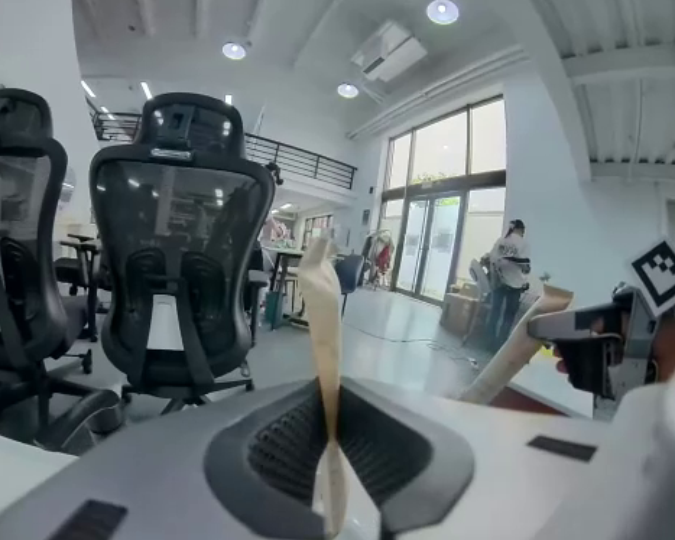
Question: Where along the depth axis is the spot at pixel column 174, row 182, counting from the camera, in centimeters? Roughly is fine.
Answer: 43 cm.

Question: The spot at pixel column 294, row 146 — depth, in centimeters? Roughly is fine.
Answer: 529 cm.

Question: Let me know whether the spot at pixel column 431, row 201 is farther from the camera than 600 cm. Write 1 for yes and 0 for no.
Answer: 0

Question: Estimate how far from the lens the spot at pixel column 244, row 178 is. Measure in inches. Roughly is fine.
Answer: 20 in.

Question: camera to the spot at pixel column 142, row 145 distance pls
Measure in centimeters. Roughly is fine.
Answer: 36 cm.

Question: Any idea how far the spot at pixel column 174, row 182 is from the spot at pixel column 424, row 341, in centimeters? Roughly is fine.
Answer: 253 cm.

